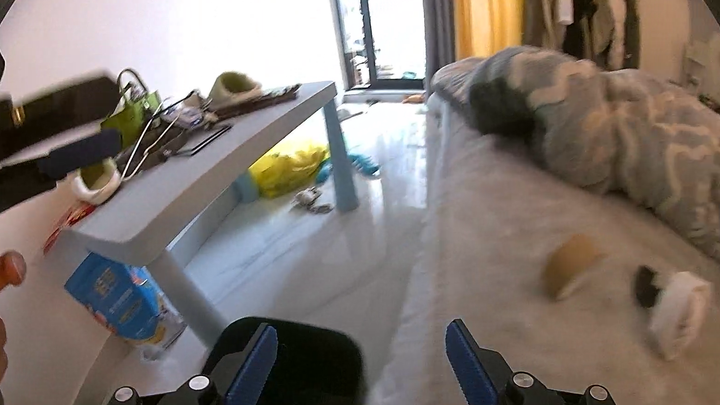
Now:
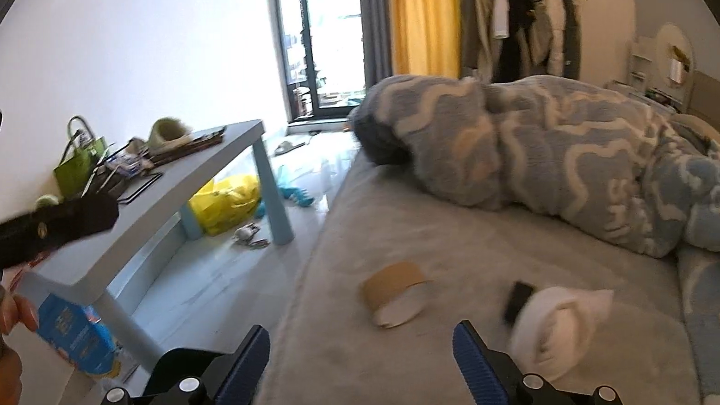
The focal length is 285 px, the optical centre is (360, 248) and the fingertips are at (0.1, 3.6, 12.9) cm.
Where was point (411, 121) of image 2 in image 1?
[546, 92]
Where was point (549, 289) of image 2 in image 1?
[682, 273]
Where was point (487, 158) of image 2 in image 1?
[605, 143]
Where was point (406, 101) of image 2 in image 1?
[539, 72]
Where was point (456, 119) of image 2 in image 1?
[586, 99]
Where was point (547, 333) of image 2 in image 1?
[688, 311]
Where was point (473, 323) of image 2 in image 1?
[615, 301]
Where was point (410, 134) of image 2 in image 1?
[545, 106]
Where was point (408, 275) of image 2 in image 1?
[588, 248]
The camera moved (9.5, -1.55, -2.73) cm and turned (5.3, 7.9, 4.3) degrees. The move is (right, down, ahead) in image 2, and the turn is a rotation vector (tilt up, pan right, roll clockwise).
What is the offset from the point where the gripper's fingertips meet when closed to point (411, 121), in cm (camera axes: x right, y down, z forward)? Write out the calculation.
Same point in image 1: (546, 92)
Lens distortion: too large to triangulate
Depth ≈ 28.2 cm
Right of the camera ≈ 5.5 cm
Down from the camera ≈ -13.8 cm
From the fingertips = (right, down, depth) − fingertips = (5.5, -13.8, 28.2) − (0.1, 3.6, 12.9) = (5.4, -17.4, 15.3) cm
If I closed now, would that point be between the fingertips? no
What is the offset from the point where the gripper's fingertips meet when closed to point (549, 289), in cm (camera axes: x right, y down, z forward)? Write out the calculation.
Same point in image 1: (682, 273)
Lens distortion: too large to triangulate
Depth ≈ 15.5 cm
Right of the camera ≈ 12.4 cm
Down from the camera ≈ 2.7 cm
From the fingertips = (right, down, depth) − fingertips = (12.4, 2.7, 15.5) − (0.1, 3.6, 12.9) = (12.3, -0.9, 2.6) cm
If I closed now, would that point be between the fingertips? no
